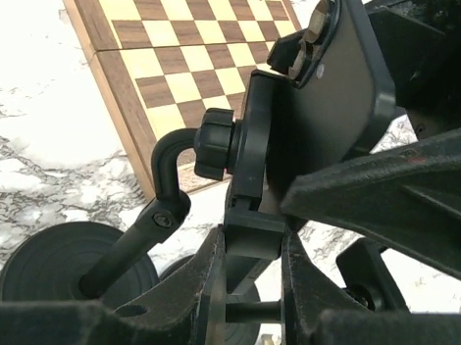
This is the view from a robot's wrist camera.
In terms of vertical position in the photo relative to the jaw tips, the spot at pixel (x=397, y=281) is further down.
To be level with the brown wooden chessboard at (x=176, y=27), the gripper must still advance 12 inches.
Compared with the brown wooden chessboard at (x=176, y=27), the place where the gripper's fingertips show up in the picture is lower.
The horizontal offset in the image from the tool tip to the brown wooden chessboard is 4 inches left.
